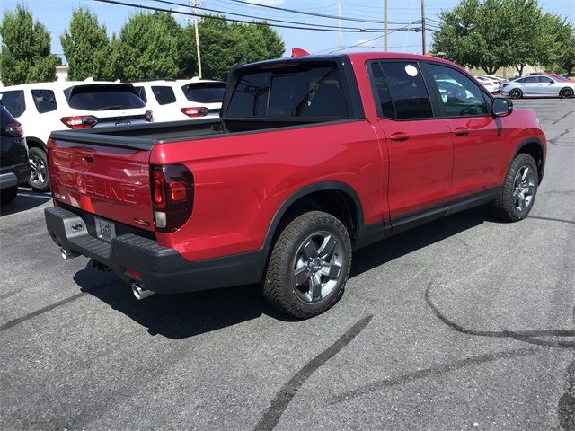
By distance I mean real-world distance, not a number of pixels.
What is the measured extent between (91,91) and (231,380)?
7345mm

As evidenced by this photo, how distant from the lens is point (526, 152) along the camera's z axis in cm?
600

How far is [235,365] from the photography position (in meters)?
3.18

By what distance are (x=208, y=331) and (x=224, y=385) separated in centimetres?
70

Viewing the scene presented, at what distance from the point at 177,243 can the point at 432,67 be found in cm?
298

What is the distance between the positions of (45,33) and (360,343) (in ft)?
93.5

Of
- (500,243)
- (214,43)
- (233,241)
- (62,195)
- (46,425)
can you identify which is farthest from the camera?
(214,43)

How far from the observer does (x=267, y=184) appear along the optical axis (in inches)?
128

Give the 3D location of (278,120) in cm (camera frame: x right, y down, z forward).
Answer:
(-8, -81, 452)

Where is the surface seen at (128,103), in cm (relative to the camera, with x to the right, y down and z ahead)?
(-277, -195, 924)

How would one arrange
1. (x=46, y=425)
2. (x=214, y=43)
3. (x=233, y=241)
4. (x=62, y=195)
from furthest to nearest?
(x=214, y=43) > (x=62, y=195) > (x=233, y=241) > (x=46, y=425)

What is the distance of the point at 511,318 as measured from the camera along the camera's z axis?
11.9ft

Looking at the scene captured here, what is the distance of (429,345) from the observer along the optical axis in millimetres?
3311

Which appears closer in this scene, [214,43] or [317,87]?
[317,87]

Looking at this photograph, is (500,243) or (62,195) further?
(500,243)

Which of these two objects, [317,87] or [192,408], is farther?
[317,87]

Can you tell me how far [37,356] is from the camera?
336 centimetres

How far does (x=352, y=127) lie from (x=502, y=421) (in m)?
2.13

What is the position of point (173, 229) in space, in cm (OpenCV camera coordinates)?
(-64, 8, 297)

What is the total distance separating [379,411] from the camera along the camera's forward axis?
2.68m

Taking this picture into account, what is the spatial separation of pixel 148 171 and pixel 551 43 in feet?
185

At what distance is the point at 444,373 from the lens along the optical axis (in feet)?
9.84

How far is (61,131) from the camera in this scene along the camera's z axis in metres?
3.96
